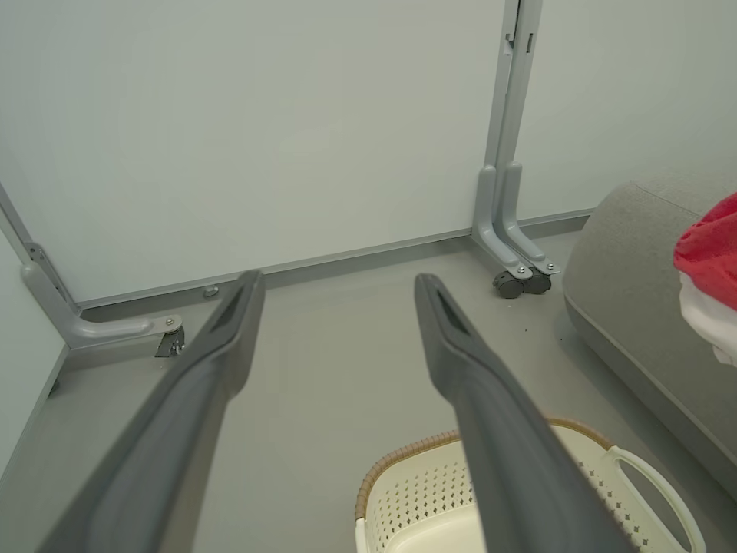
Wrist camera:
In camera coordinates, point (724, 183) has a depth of 50.3 cm.
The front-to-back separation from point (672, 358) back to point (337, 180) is 26.7 cm.
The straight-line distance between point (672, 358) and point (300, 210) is 64.9 cm.
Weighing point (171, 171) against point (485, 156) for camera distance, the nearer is point (171, 171).
